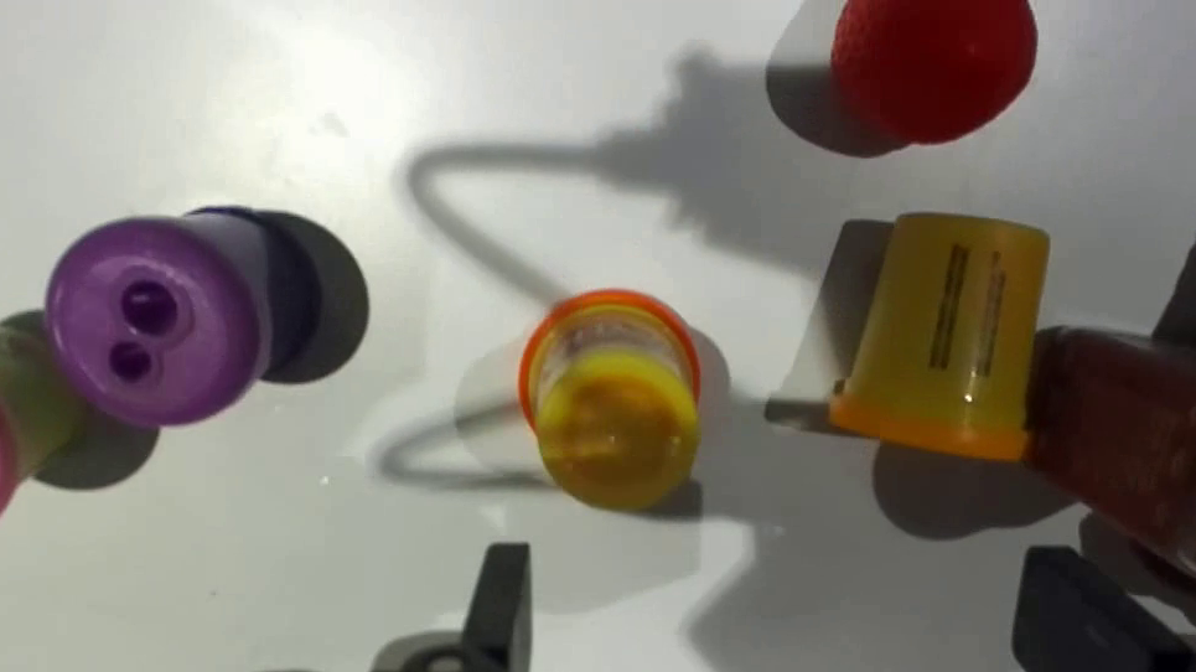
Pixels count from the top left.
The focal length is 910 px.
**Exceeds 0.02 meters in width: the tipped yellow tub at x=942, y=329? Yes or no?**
Yes

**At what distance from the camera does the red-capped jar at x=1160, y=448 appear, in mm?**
Around 209 millimeters.

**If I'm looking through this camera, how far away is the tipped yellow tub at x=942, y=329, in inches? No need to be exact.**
9 inches.

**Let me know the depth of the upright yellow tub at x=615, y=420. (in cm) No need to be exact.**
Looks like 20 centimeters.

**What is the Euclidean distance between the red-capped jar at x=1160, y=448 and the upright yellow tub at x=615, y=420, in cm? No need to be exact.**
That's roughly 13 centimeters.

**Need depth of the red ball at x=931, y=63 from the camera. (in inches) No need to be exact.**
8 inches or so.

